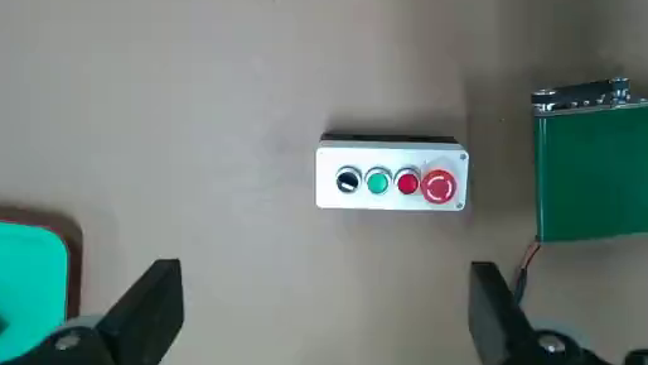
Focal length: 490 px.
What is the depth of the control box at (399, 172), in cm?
55.2
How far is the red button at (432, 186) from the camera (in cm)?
53.2
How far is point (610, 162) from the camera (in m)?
0.56
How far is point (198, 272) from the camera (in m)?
0.64
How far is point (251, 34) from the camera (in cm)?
58.5
